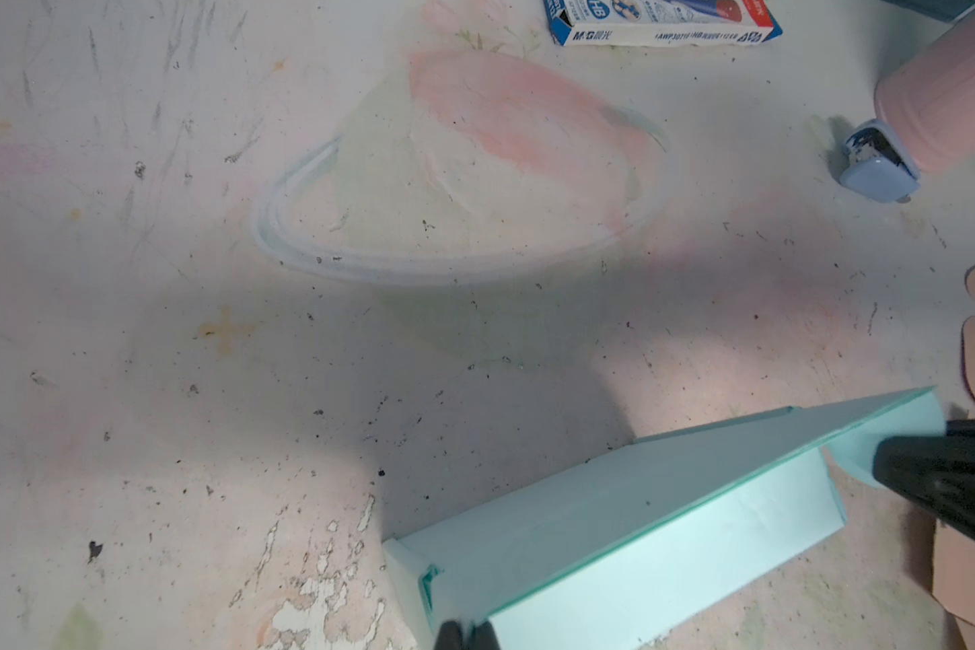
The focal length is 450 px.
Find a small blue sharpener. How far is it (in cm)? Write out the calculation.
Location: (881, 172)
Endpoints: (852, 133), (895, 201)
Apparent span = √((895 − 852)² + (201 − 133)²) = 80 px
Physical span ≈ 6.0 cm
Depth = focal length × physical span ÷ apparent span = 450 × 6.0 ÷ 80 = 33.8 cm
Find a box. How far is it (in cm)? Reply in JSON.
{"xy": [611, 4], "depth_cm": 30.9}
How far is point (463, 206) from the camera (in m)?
0.27
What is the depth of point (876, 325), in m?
0.34
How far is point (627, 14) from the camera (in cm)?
31.0
